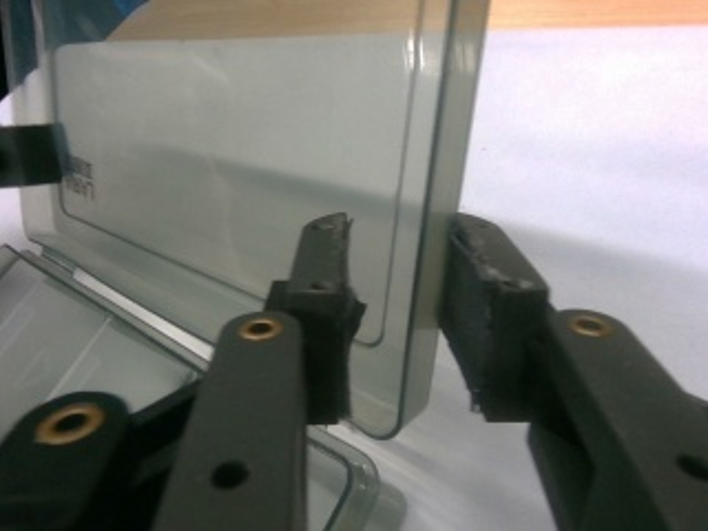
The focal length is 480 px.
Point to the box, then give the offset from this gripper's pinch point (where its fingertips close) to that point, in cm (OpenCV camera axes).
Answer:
(27, 341), offset (-13.0, 1.9, 6.3)

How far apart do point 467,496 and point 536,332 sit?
0.069 m

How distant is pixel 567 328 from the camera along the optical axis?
70 millimetres

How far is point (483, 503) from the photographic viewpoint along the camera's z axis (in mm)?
121

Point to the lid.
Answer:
[248, 167]

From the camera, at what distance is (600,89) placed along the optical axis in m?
0.181

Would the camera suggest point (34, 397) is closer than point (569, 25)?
Yes

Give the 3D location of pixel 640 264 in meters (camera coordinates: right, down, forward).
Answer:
(0.084, 0.000, 0.139)

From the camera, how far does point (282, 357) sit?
0.068m

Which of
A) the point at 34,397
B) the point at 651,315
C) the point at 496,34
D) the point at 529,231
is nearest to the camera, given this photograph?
the point at 651,315

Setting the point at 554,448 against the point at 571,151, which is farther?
the point at 571,151

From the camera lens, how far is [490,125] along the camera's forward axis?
0.632ft

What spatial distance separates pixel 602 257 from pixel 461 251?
7.7 cm

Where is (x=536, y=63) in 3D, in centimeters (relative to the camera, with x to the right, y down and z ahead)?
(7.8, -8.6, 20.2)

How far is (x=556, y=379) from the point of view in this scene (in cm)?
6.6

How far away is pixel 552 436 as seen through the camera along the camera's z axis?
7.0cm

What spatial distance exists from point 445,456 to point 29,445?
103 mm

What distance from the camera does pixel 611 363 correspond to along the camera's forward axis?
2.44 inches

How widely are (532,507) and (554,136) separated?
12.7cm
